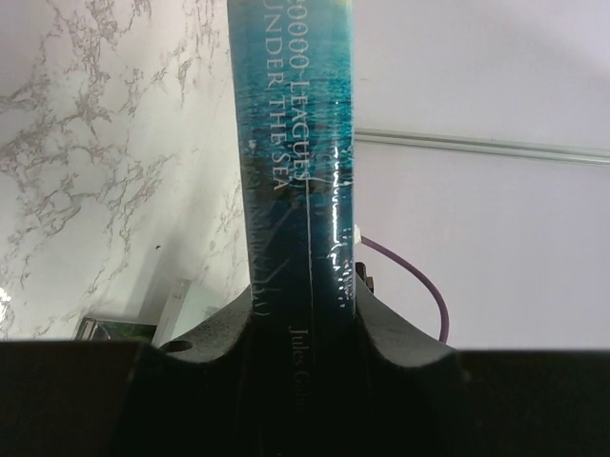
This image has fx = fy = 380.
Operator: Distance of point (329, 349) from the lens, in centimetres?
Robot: 7.4 centimetres
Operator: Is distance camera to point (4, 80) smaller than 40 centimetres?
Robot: yes
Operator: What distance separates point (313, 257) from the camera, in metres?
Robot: 0.089 metres
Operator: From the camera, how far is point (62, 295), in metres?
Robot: 0.294 metres
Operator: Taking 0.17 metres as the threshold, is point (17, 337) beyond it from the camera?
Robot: yes
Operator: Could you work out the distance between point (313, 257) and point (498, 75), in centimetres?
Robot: 74.5 centimetres
